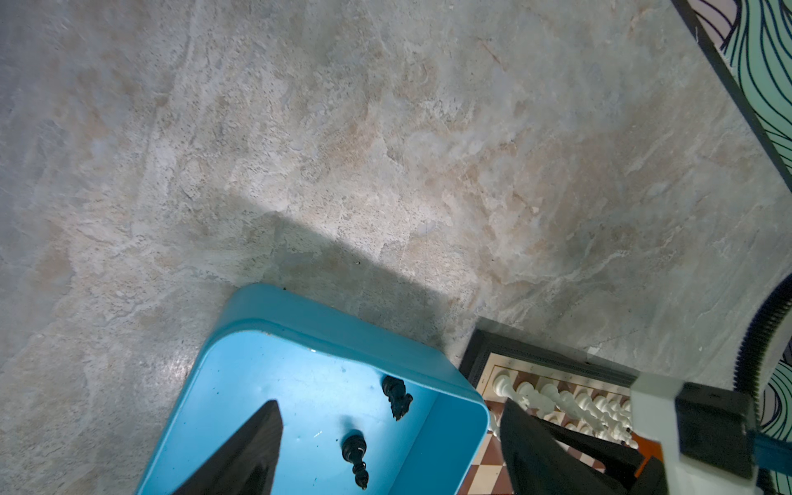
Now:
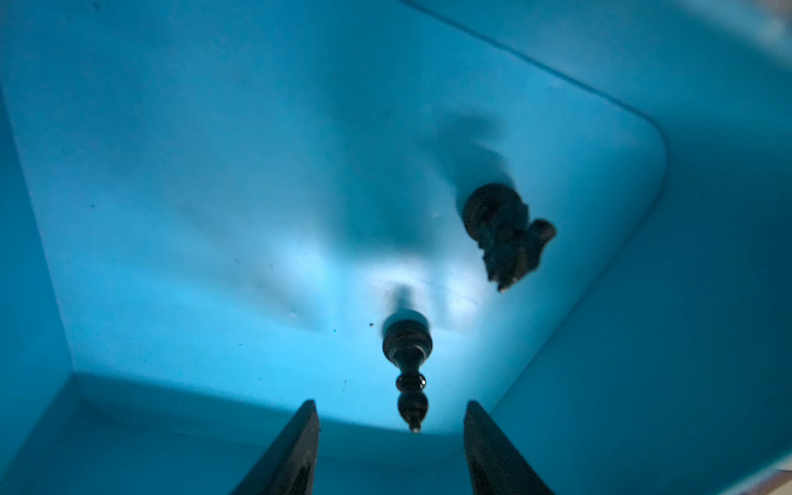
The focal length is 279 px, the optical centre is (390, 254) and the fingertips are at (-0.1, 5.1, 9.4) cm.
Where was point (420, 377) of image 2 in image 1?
[363, 463]
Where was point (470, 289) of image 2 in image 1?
[383, 416]
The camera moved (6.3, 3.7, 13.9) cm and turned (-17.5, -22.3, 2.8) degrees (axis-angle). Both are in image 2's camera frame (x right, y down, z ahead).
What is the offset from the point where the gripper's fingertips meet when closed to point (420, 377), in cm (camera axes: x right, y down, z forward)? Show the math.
In image 1: (363, 463)
Lens distortion: small
Corrected for the turn = (363, 463) rotated by (17.5, 22.3, -2.8) degrees = (478, 355)
Parallax in x = 478 - 420 = 58 px
Pixels from centre = 478 - 390 = 88 px
Depth = (focal length · move right - pixels from centre · move ahead) / parallax = (279 · 6.3 - 88 · 13.9) / 58 = (1757.7 - 1223.2) / 58 = 534.5 / 58 = 9.2 cm
Right of the camera ≈ 1.0 cm
Down from the camera ≈ 3.8 cm
From the fingertips = (right, down, depth) - fingertips = (1.0, 3.8, 9.2) - (-0.1, 5.1, 9.4) = (1.1, -1.3, -0.2) cm
Between the fingers? maybe
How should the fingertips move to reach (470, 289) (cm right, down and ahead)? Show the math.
In image 1: (383, 416)
Lens distortion: small, but non-square pixels can throw off triangulation
Depth ≈ 10.2 cm
Right of the camera = (x - centre x) · depth / focal length = (470 - 390) · 10.2 / 279 = 2.9 cm
Down from the camera = (y - centre y) · depth / focal length = (289 - 254) · 10.2 / 279 = 1.3 cm
From the fingertips = (right, down, depth) - fingertips = (2.9, 1.3, 10.2) - (-0.1, 5.1, 9.4) = (3.0, -3.8, 0.8) cm
Between the fingers? no
